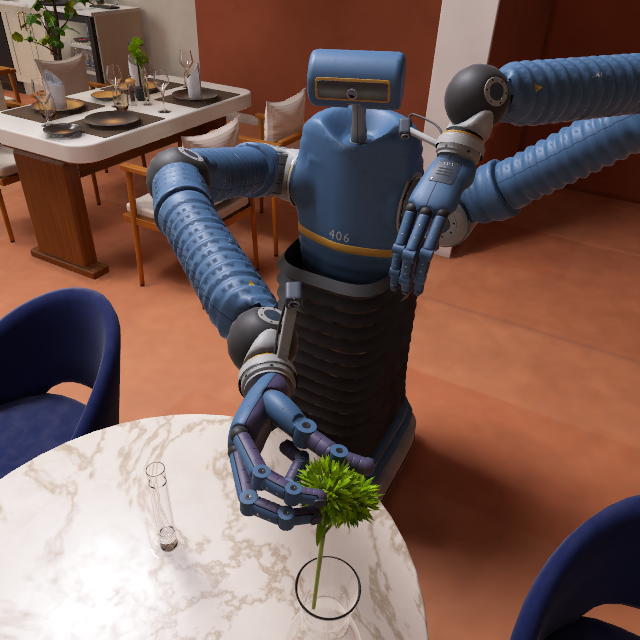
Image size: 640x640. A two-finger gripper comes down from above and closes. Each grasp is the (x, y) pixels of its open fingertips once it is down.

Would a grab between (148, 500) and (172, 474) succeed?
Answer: Yes

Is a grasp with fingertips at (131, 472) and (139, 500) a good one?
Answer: No

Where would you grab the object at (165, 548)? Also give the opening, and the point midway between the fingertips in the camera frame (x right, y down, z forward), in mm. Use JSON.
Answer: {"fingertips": [[141, 488], [174, 479]], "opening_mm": 49, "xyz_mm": [-243, 247, 845]}

